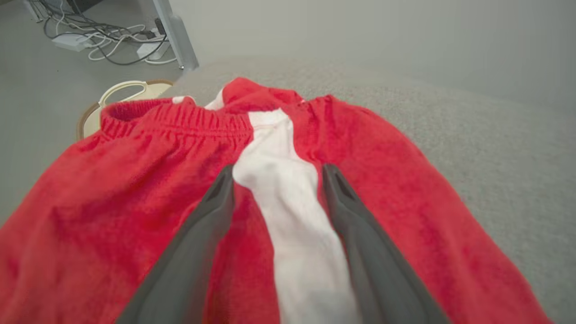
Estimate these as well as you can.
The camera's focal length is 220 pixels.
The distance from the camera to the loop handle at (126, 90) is 563 millimeters.
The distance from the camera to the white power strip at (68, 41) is 1024 millimeters.
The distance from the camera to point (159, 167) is 97 millimeters.
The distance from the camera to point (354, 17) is 414 millimeters.
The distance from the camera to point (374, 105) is 171 millimeters.
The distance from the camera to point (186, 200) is 102 millimeters.
